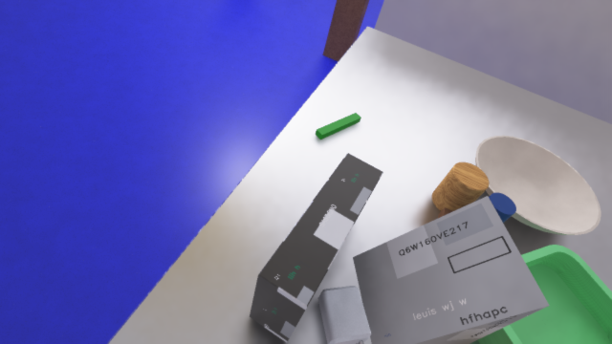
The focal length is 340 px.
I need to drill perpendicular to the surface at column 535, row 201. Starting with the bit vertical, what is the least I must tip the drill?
0°.
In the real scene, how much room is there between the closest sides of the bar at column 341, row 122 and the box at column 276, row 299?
4.3 inches.
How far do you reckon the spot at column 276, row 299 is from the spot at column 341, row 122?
11.8 inches.
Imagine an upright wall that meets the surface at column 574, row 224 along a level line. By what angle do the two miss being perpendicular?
44°.
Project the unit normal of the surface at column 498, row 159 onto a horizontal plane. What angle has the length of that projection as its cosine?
57°.
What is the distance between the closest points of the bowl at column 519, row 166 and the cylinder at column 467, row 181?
0.6 inches.
